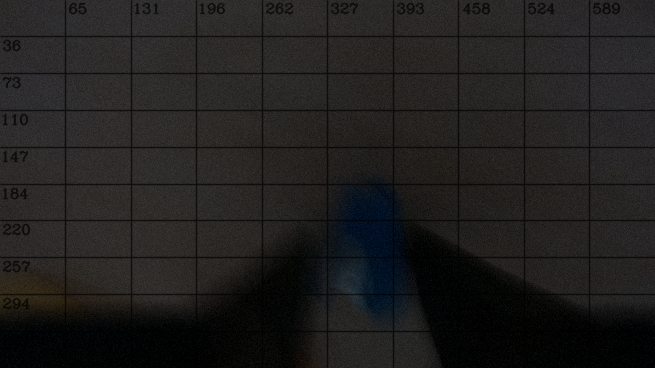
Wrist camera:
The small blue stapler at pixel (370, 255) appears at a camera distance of 10 cm.
